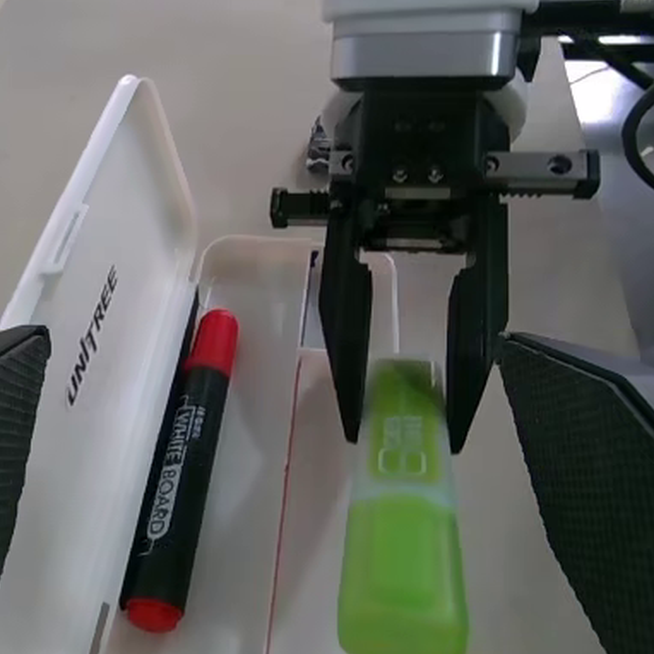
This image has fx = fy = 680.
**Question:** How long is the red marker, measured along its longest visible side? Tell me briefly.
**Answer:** close to 10.8 centimetres

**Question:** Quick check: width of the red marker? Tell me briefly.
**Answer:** My estimate is 1.9 centimetres.

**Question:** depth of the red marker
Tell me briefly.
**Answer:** I'd say 20.9 centimetres.

